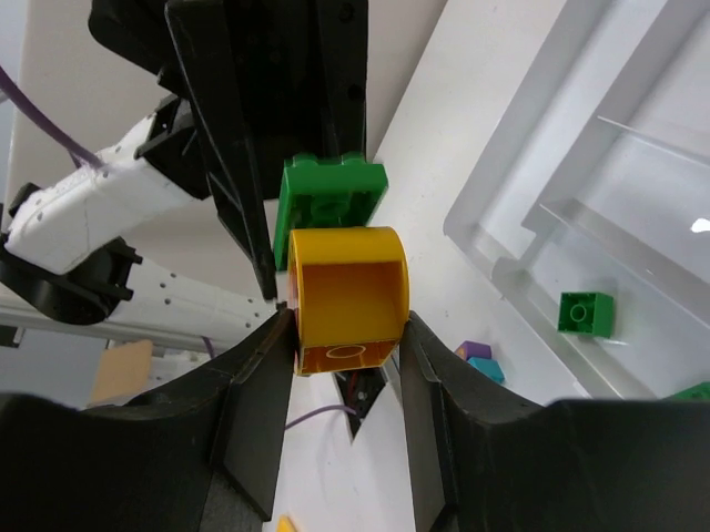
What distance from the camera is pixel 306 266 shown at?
133 mm

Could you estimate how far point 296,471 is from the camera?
2.528 feet

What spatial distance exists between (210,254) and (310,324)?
0.759 m

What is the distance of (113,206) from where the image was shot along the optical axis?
34.7 centimetres

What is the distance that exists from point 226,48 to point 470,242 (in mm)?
361

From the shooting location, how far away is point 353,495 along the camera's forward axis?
1.908ft

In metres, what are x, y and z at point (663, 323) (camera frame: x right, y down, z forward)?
(0.200, 0.040, 0.288)

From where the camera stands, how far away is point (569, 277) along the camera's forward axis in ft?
1.190

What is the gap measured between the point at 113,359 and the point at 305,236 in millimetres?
808

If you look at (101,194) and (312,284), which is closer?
(312,284)

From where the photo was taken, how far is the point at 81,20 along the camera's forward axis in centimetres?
60.6

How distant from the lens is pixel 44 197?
1.221 ft

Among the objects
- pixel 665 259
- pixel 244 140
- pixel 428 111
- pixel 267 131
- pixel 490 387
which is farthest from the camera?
pixel 428 111

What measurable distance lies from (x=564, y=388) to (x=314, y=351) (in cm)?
27.6

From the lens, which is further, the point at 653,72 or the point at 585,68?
the point at 585,68

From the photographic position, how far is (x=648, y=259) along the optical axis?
308mm

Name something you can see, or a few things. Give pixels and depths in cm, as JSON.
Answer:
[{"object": "orange lego", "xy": [348, 295], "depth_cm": 13.4}, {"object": "green lego", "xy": [330, 193], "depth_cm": 13.1}]

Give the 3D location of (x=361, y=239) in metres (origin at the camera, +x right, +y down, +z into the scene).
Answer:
(-0.001, -0.007, 0.135)
